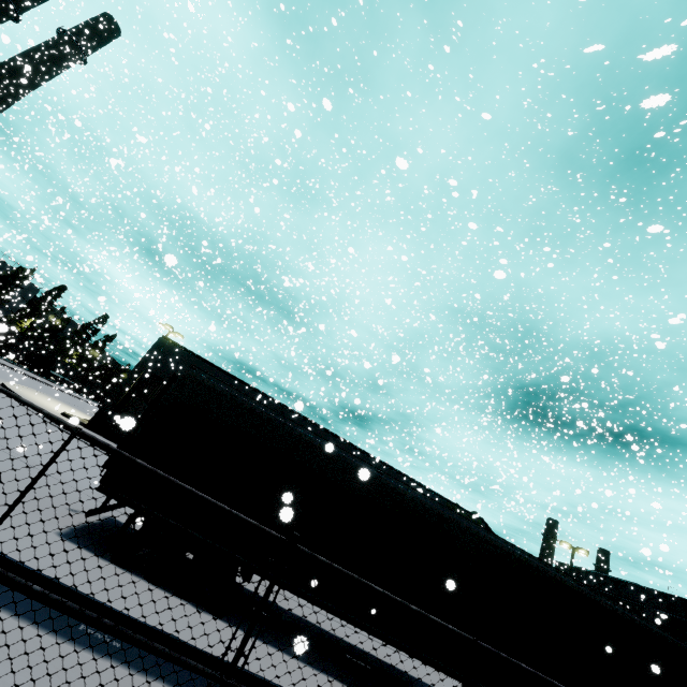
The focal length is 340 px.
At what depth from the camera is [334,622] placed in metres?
9.94

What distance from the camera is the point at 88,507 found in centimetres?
829

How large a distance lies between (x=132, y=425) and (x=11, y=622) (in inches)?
134

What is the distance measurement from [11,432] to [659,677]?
20526mm

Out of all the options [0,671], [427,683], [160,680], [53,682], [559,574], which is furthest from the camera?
[427,683]

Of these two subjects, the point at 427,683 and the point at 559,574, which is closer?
the point at 559,574

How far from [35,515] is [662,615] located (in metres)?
22.5

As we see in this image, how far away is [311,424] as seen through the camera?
27.5 metres

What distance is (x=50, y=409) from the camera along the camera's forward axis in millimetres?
22938

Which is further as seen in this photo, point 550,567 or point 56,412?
point 56,412

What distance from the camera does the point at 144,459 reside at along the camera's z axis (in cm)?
675

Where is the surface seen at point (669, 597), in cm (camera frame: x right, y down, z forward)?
(4615, 3596, 4866)

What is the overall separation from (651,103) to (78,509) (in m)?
11.1

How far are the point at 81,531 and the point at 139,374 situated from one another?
20708mm

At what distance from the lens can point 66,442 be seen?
2.88m

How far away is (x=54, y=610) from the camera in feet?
16.2

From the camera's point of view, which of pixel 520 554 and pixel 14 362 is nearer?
pixel 520 554

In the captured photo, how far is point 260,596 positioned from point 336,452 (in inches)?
176

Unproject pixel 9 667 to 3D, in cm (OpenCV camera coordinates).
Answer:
(-337, 326, 346)

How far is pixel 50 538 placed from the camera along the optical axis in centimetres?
579

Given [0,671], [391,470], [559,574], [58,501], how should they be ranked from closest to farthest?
[0,671], [58,501], [559,574], [391,470]

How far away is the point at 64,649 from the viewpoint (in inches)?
172

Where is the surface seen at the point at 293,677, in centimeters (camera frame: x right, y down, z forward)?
(-81, 543, 558)
